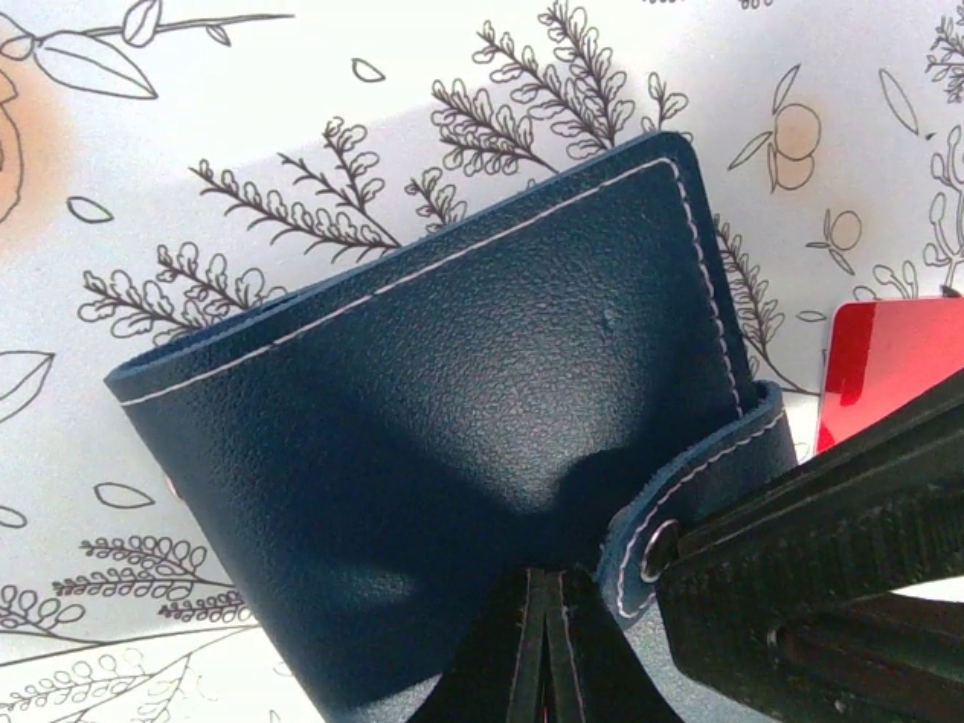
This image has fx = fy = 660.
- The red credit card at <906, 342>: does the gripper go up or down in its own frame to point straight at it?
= up
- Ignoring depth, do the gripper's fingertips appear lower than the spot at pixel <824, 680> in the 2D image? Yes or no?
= no
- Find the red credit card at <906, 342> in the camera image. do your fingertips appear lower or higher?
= lower
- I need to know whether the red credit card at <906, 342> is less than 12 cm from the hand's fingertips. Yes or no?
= yes
